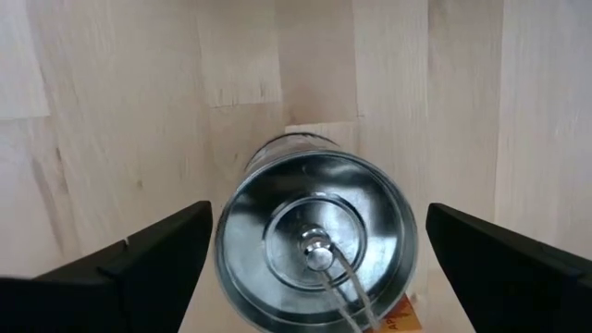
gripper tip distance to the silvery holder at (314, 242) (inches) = 0.4
